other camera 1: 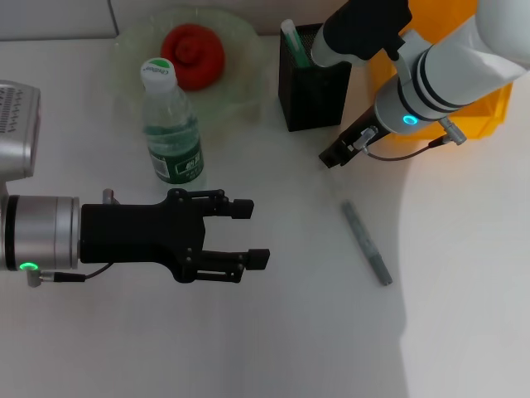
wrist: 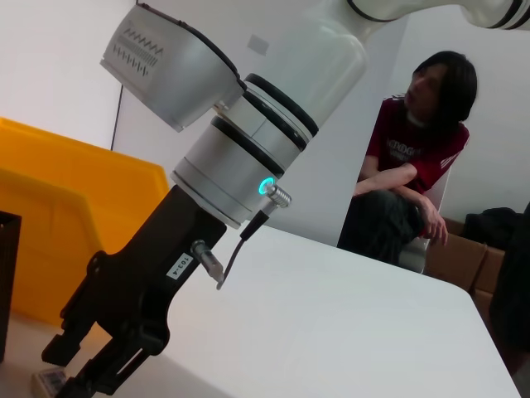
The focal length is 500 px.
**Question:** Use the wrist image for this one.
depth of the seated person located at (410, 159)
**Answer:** Its depth is about 178.7 cm.

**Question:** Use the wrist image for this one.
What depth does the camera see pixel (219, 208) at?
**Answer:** I'd say 29.7 cm.

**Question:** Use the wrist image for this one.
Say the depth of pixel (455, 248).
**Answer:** 256.2 cm from the camera.

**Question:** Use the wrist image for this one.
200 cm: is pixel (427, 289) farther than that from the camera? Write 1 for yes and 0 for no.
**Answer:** 0

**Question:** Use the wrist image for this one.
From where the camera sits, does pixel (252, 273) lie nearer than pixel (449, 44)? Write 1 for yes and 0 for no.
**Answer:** 1

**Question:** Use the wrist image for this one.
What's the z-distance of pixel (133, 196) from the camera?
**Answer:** About 49.6 cm from the camera.

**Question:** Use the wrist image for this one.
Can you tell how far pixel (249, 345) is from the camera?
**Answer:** Maybe 45.6 cm.

